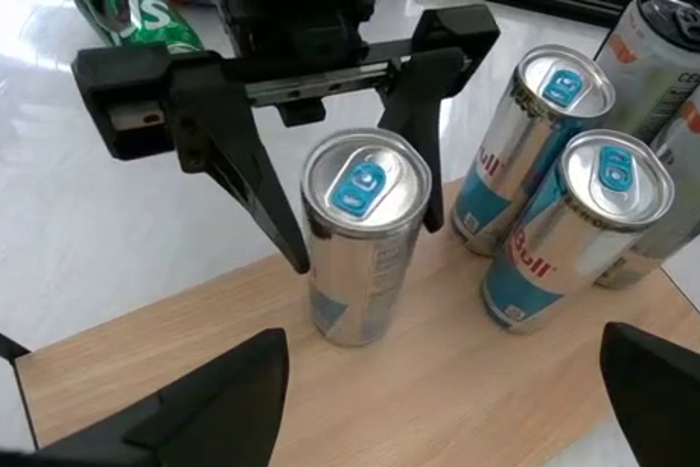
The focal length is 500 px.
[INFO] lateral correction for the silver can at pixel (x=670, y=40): Right
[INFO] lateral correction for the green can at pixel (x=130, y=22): Left
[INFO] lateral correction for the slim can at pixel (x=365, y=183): Left
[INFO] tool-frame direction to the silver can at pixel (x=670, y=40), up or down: Up
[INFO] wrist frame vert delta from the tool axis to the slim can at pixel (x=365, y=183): 2.0 centimetres up
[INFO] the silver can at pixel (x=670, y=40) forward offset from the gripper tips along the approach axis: 17.5 centimetres
